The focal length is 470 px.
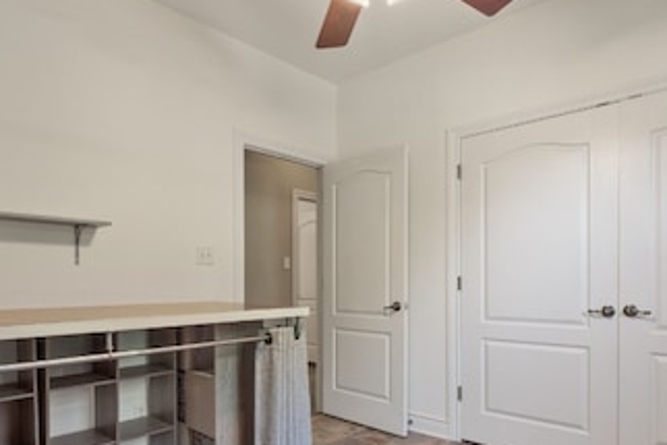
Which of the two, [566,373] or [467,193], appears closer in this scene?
[566,373]

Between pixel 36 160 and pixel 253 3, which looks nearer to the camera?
pixel 36 160

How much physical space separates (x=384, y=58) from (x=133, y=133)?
6.13ft

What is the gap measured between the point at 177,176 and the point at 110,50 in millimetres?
736

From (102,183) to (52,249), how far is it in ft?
1.45

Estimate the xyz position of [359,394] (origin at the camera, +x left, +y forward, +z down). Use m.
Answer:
(-0.19, 3.41, 1.33)

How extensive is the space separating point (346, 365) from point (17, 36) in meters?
2.82

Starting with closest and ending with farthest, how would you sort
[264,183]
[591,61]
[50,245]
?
[50,245], [591,61], [264,183]

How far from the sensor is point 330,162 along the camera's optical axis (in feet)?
12.6

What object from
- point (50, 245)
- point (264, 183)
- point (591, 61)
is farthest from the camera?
point (264, 183)

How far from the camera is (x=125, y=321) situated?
68.4 inches

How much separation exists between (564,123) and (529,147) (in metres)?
0.22

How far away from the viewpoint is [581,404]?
2.56m

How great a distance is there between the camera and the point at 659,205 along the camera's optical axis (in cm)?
243

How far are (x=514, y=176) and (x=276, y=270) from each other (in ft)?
9.45

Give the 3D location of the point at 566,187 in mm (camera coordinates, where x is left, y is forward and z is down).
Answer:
(-1321, 2737, -170)

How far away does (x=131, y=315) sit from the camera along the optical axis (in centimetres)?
186

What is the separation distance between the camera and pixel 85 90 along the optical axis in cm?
255

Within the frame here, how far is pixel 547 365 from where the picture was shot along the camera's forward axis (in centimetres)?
269

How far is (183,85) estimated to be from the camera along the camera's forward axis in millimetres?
2997

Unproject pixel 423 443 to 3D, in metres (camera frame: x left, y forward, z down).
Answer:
(-0.60, 2.96, 1.50)

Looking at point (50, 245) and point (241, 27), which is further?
point (241, 27)

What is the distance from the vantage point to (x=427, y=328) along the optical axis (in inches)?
126
